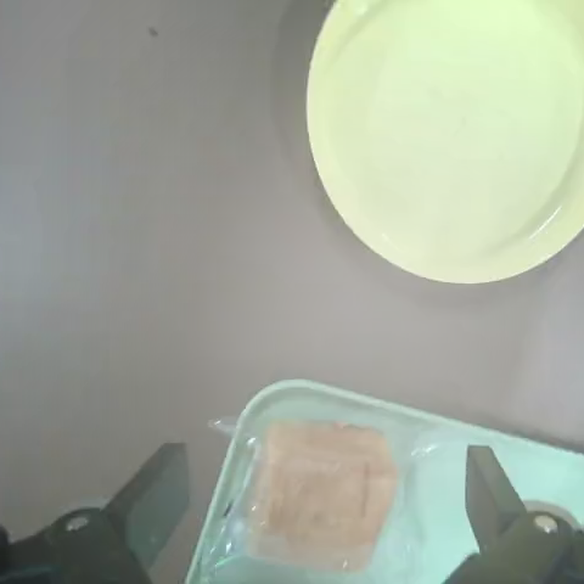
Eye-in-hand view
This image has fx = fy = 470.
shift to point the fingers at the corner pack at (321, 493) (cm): left: 1.1; down: 6.3
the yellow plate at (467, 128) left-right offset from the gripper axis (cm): right: 7.0
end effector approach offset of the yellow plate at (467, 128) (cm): 13.0
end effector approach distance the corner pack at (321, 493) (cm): 8.4
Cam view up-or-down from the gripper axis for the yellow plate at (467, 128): up
